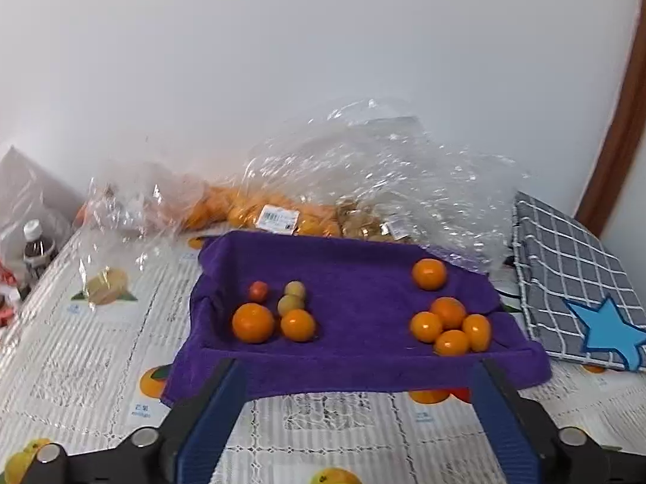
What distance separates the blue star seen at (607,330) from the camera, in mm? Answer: 423 mm
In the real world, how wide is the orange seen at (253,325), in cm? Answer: 4.1 cm
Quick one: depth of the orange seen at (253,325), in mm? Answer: 331 mm
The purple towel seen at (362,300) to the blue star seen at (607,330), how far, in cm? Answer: 34.8 cm
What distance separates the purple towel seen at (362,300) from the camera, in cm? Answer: 43.0 cm
